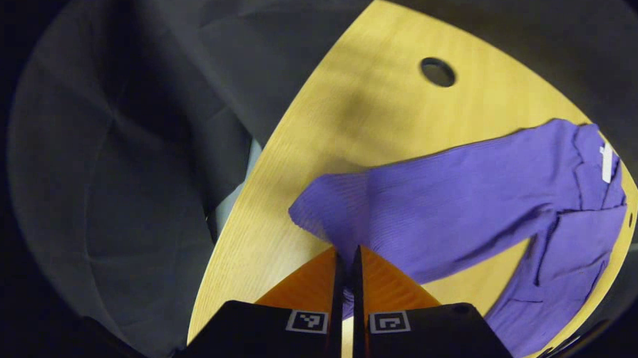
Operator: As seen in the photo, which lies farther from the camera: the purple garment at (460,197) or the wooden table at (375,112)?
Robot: wooden table
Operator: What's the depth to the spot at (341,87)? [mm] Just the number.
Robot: 259
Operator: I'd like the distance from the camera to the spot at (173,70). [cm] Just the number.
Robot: 41.8
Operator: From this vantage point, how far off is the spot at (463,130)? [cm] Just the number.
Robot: 23.3
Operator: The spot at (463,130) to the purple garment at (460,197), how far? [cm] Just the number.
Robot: 9.7
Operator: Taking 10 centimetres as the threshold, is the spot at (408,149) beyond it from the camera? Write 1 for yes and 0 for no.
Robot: 1
